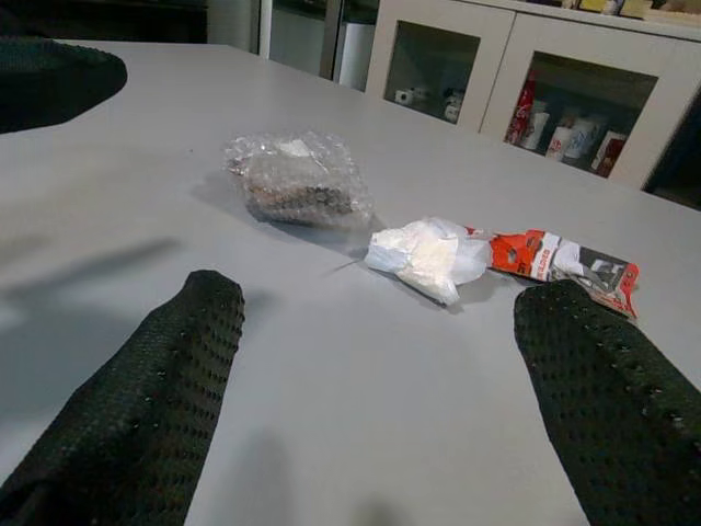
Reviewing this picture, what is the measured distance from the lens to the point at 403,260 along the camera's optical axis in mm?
273

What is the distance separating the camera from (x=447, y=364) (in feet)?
0.737

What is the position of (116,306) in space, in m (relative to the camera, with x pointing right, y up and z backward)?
(-0.118, -0.023, -0.223)

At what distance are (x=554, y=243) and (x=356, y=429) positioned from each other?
224 mm

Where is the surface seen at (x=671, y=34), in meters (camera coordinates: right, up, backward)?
(0.553, 0.391, -0.758)

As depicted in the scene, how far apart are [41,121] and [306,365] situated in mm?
142

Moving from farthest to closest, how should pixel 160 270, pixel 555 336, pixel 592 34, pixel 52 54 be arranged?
pixel 592 34 > pixel 160 270 > pixel 52 54 > pixel 555 336

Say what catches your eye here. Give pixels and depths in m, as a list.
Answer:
- wadded white tissue (427, 256): 0.269 m

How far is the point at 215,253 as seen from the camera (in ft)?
0.908

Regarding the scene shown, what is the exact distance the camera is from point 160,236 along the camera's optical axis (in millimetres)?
284

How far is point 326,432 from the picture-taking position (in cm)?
18.0

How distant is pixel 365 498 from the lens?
0.160 m

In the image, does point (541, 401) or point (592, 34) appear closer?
point (541, 401)

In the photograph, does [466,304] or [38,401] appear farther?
[466,304]

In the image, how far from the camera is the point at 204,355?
77 millimetres

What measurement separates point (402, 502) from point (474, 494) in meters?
0.029

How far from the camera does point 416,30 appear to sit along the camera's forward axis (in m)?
1.085
